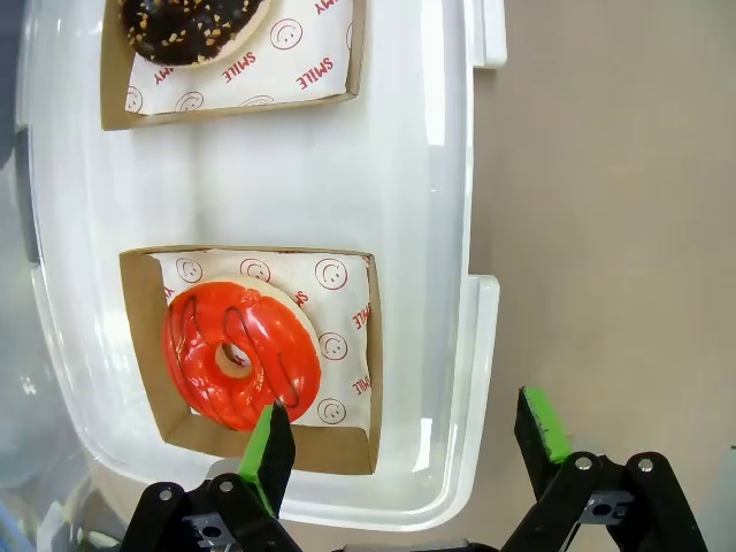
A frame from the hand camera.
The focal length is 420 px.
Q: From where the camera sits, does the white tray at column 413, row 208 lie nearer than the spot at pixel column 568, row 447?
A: nope
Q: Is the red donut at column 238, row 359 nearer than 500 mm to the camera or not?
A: yep
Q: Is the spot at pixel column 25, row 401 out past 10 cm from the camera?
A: yep
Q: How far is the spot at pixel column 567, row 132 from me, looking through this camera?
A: Around 18.9 cm.
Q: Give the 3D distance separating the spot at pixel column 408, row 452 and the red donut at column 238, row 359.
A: Around 12.0 cm.
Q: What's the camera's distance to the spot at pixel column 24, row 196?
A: 21.4 cm.
